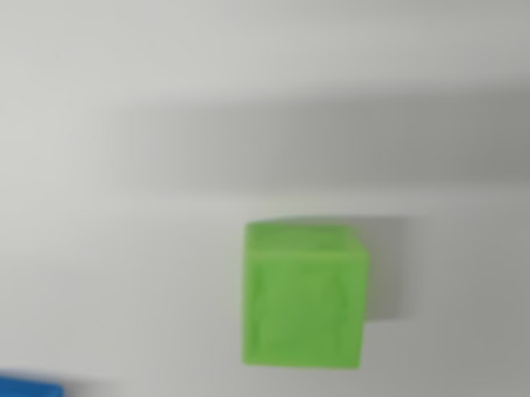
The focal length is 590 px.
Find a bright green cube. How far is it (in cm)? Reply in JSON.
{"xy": [306, 271], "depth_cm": 26.2}
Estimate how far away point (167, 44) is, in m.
0.28
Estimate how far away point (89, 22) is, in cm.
27.7
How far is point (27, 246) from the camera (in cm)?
30.7
